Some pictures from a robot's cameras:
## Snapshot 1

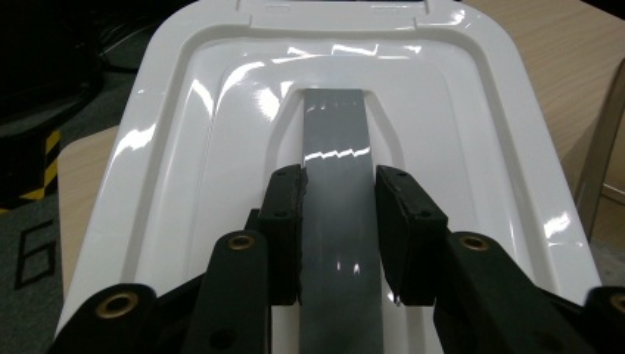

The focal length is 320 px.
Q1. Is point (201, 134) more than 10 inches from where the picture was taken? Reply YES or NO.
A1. NO

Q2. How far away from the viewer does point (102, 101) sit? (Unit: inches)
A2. 56.7

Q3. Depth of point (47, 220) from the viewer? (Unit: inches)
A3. 45.3

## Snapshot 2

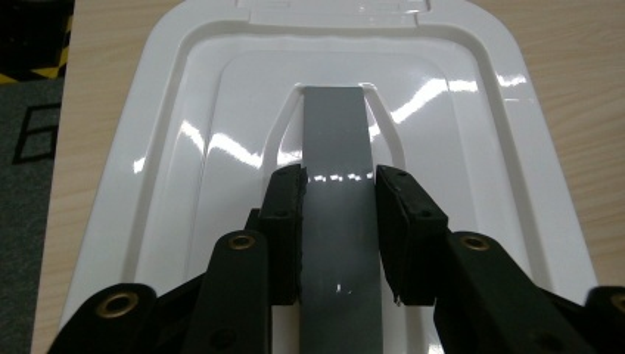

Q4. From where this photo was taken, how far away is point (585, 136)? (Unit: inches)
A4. 10.0

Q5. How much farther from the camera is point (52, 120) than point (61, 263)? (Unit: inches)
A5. 33.7

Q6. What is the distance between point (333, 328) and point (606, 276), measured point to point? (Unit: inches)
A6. 8.5

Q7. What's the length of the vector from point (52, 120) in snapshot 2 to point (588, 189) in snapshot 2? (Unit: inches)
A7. 53.1

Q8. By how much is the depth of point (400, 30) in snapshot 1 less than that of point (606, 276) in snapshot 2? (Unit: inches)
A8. 2.3

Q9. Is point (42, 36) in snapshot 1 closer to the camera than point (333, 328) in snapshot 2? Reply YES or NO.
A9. NO

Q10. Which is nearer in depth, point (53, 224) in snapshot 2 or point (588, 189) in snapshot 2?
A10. point (53, 224) in snapshot 2

